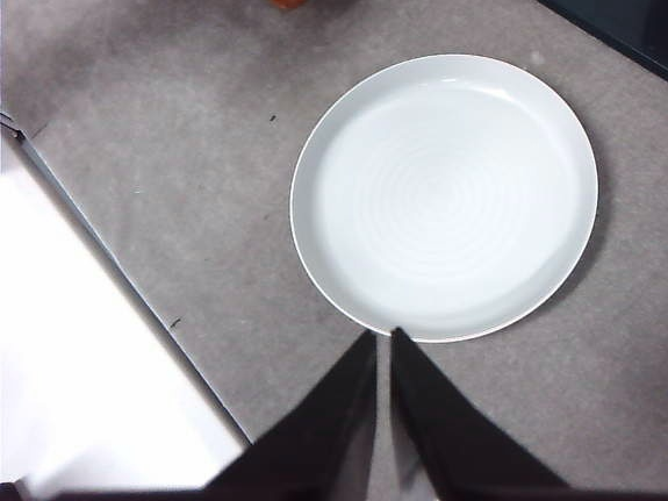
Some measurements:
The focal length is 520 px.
I'm wondering whether the plate is less wide than 10 cm.
No.

